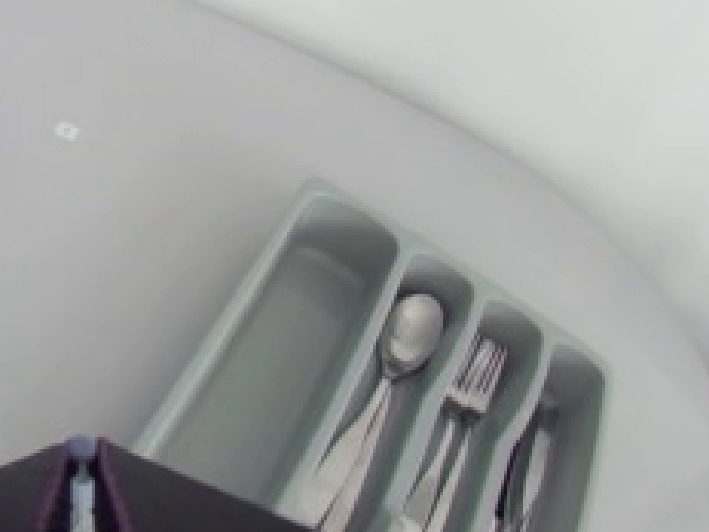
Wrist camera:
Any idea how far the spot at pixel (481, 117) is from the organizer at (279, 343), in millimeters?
397
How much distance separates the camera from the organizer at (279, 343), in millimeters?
476
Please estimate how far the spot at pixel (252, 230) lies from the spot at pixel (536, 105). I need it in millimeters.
369
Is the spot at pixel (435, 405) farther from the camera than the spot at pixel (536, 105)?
No
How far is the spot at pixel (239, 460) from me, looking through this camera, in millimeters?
411
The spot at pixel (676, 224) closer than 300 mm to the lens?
No
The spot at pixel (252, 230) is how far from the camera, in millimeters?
531
